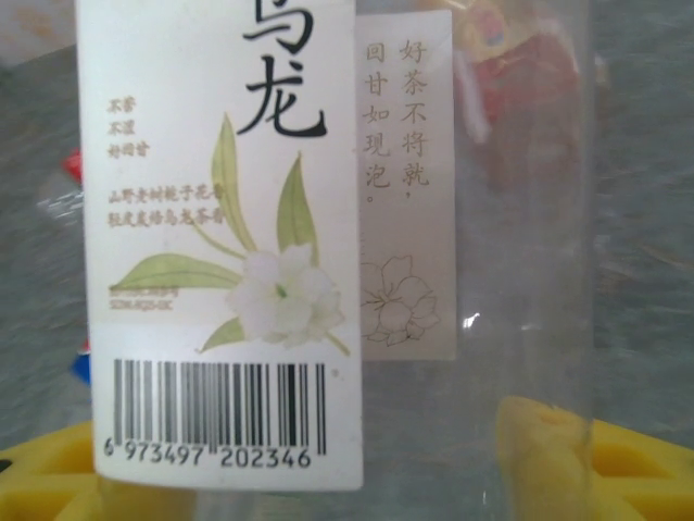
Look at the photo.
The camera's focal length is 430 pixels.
nearest pick (pixel (600, 438), pixel (567, 149)): pixel (600, 438)
nearest pick (the barcode near (219, 412), pixel (63, 17)): barcode near (219, 412)
nearest pick (pixel (254, 256), pixel (641, 74)): pixel (254, 256)
pixel (121, 398) range from camera (inches): 2.0
depth at pixel (595, 482) (inches): 2.3
pixel (63, 17) / the barcode near (219, 412) distance (inches): 29.3
